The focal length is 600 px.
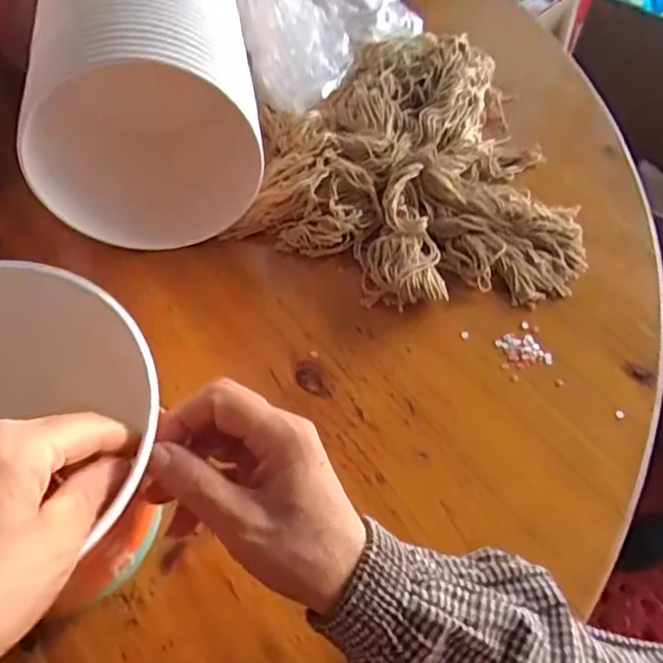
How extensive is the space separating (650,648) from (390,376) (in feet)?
0.728

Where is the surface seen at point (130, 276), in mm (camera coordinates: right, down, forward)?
(-163, -45, 483)

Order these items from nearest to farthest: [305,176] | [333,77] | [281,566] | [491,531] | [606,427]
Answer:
[281,566] < [491,531] < [606,427] < [305,176] < [333,77]

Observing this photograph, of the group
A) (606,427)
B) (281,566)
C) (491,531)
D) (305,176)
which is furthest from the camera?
(305,176)

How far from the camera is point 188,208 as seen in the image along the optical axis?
496 mm

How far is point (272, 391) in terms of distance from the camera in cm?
42.5

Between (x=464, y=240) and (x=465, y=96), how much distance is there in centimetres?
16.5

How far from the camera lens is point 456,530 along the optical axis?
1.230 feet

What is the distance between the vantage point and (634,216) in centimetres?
54.0

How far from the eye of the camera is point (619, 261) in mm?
511

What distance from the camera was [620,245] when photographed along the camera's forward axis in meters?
0.520

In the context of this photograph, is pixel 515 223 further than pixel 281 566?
Yes

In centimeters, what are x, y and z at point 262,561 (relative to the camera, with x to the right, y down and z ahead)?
(-2.9, 9.7, 25.1)

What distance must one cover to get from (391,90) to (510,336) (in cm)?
25.6

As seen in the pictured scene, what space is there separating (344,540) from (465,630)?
2.70 inches

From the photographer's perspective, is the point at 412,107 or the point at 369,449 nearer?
the point at 369,449

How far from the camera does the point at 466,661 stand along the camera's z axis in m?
0.268

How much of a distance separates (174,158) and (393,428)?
0.279m

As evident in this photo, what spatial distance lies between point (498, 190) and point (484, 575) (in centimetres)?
33.0

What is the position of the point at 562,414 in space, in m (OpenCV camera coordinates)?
(0.165, 0.059, 0.424)

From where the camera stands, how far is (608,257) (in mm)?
512

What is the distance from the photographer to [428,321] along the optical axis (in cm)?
46.3
